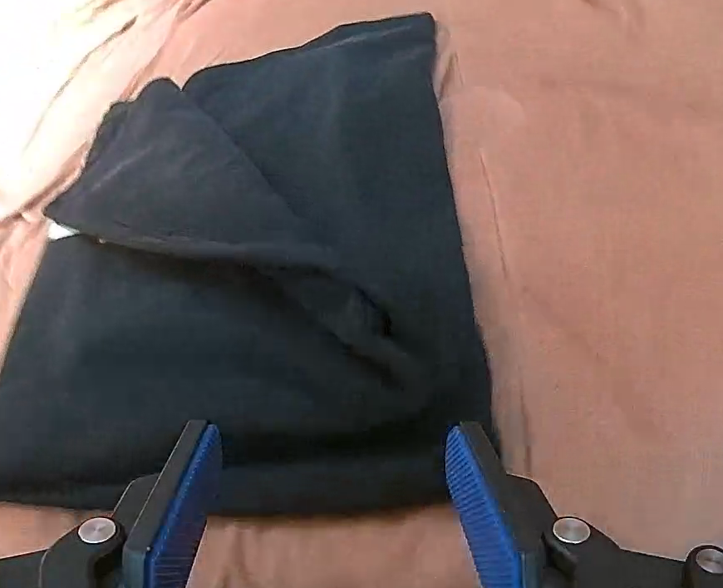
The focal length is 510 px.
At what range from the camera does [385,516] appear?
0.194 meters

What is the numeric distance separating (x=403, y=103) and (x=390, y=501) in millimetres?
236

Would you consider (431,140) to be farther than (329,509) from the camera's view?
Yes

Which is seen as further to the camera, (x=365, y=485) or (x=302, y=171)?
(x=302, y=171)

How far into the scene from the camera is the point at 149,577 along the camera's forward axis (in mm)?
64

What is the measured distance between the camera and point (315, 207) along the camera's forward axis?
0.917 ft

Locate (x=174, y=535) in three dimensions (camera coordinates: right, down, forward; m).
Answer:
(-0.031, 0.040, 0.077)

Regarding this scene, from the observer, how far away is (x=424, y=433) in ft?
0.666

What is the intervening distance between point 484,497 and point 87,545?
69 millimetres

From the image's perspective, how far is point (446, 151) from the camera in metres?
0.296

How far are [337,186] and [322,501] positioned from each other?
0.541 feet

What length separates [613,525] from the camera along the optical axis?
16.2 centimetres

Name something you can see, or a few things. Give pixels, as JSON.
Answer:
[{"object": "orange bedspread", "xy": [673, 240]}]

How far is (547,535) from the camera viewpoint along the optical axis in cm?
7.6

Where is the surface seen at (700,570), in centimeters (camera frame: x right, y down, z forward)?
(5.6, 4.5, 6.5)

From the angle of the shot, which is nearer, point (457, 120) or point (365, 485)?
point (365, 485)

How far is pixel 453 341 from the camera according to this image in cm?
22.0

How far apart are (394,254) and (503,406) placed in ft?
0.294
